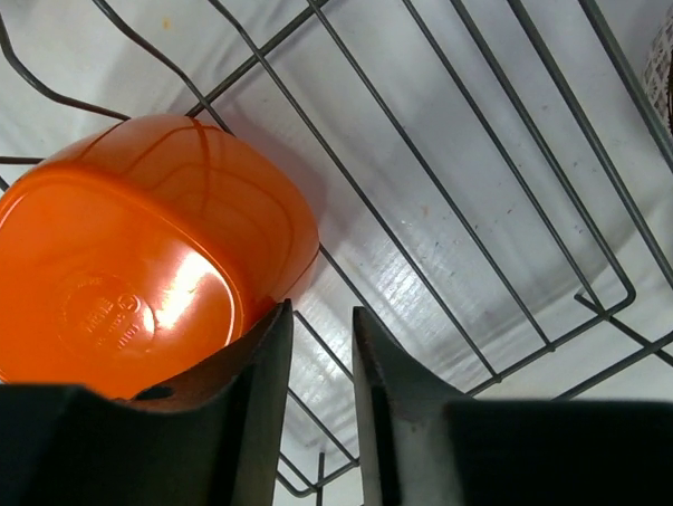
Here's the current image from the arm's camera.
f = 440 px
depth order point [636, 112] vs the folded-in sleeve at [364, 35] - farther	no folded-in sleeve visible
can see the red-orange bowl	yes
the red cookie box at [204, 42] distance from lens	red cookie box not visible
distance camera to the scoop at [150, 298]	no scoop visible
